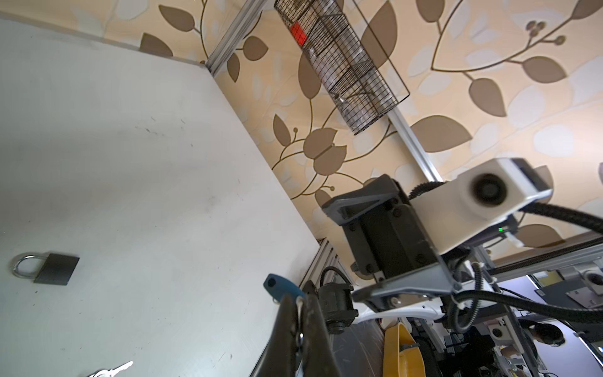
Judging by eye, the spot at [313, 81] is 67.1 cm from the camera.
Judging by eye, the spot at [264, 242] is 55.1 cm from the camera.
Judging by eye, the spot at [271, 124] is 76.7 cm from the camera.
Judging by eye, the spot at [85, 111] is 37.4 cm from the camera.
Judging by eye, the spot at [210, 115] is 62.4 cm from the camera.
Judging by eye, the spot at [400, 47] is 55.9 cm from the camera.
